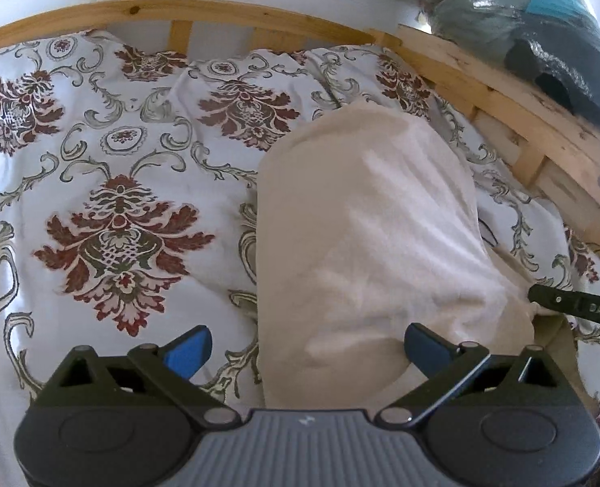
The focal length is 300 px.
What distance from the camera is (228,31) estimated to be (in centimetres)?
51.9

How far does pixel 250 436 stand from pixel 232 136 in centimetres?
40.0

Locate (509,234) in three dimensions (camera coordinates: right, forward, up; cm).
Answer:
(27.1, 32.3, 1.5)

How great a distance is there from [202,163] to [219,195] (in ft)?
0.212

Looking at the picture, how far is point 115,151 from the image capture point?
30.4 centimetres

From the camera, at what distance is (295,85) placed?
485 millimetres

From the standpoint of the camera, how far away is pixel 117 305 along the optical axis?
0.183m

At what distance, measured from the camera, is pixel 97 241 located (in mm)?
217

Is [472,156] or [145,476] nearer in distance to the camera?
[145,476]

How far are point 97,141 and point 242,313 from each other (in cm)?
30.1

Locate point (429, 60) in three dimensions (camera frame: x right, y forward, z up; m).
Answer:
(0.305, 0.577, 0.446)

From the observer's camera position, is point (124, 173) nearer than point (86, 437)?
No

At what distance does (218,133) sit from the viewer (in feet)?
1.276

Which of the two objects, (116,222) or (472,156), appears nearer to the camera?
(116,222)

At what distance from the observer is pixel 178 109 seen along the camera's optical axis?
381 millimetres

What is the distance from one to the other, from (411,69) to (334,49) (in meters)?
0.183

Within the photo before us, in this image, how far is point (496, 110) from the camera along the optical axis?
0.461 metres

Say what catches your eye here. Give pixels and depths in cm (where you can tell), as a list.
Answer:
- floral bedspread (115,202): 25.7 cm
- cream garment (370,234)
